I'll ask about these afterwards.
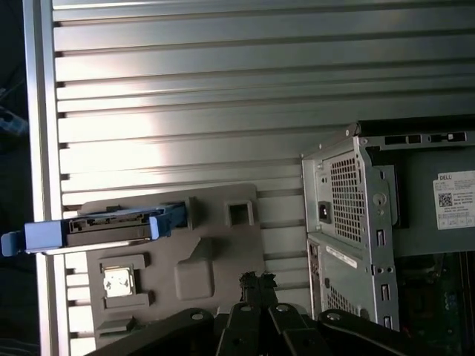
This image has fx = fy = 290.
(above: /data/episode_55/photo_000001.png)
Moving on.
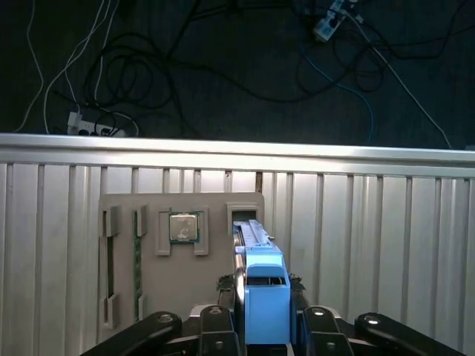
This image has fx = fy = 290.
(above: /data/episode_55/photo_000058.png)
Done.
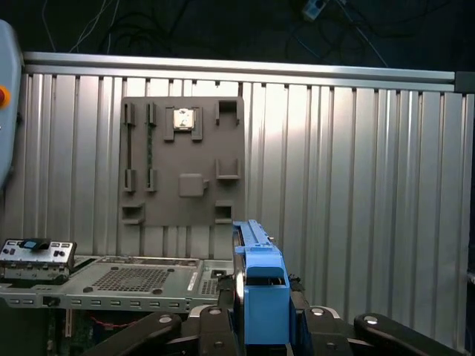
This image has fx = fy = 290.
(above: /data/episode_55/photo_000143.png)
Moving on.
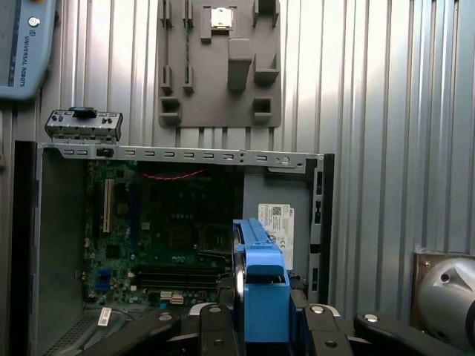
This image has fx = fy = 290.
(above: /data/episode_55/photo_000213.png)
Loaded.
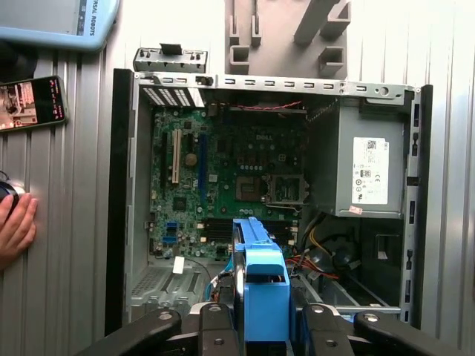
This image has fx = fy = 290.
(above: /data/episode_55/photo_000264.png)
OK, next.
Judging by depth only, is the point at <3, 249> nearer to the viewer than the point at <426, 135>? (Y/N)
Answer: N
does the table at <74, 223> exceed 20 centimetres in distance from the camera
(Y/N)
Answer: Y
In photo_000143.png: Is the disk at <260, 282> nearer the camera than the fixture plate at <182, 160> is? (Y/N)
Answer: Y
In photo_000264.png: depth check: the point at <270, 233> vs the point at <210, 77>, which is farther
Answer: the point at <270, 233>
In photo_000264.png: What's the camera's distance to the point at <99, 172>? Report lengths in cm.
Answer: approximately 49.2 centimetres
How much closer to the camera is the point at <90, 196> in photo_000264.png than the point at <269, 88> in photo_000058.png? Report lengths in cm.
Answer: 70.6 centimetres
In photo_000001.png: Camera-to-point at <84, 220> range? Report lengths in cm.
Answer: approximately 21.7 centimetres
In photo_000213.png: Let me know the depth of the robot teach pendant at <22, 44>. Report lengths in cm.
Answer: approximately 46.1 centimetres
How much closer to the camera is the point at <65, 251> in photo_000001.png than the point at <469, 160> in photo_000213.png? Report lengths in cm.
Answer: 29.1 centimetres
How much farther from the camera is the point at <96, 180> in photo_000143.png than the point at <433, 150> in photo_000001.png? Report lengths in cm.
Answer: 28.0 centimetres
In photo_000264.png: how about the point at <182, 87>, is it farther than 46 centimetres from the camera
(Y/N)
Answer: N
